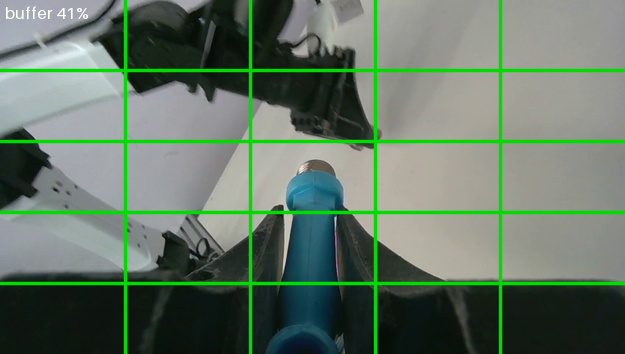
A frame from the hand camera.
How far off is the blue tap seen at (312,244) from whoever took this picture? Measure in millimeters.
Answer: The blue tap seen at (312,244) sits about 119 mm away.
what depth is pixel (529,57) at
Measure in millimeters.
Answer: It's 360 mm away.
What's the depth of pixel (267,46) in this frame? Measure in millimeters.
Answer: Depth: 297 mm.
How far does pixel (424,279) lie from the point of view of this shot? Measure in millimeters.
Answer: Close to 72 mm.
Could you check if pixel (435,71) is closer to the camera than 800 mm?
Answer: Yes
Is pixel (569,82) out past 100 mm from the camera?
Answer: Yes
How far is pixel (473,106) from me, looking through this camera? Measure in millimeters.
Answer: Estimated at 383 mm.
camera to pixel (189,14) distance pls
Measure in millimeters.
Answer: About 287 mm from the camera.
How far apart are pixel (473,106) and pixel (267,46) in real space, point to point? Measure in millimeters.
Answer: Just about 254 mm.
